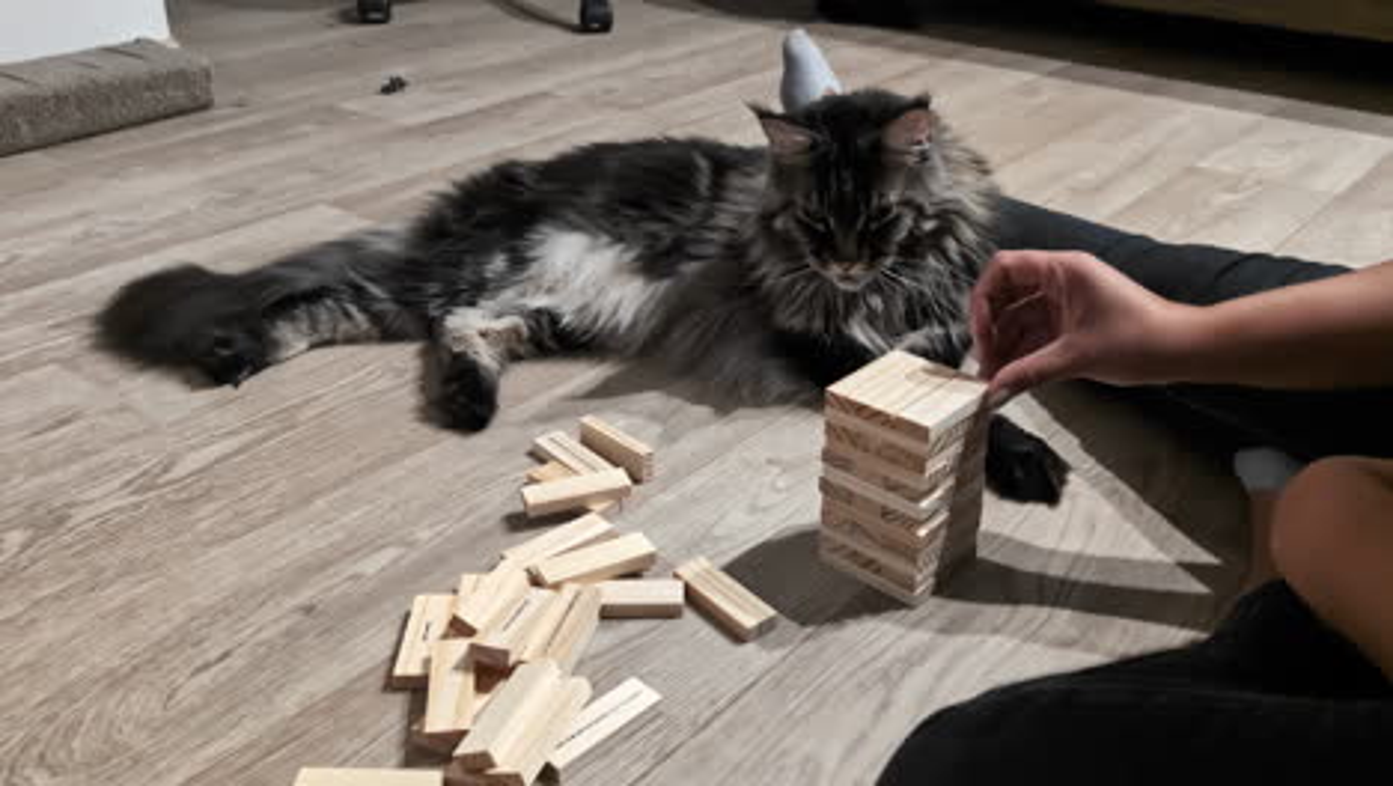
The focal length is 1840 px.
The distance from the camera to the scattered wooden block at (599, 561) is 111.8 centimeters.
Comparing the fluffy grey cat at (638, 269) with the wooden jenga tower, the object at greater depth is the fluffy grey cat.
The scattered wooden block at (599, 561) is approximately 2.2 centimeters in width.
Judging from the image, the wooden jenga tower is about 14.0 centimeters long.
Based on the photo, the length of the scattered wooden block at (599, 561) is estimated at 7.6 centimeters.
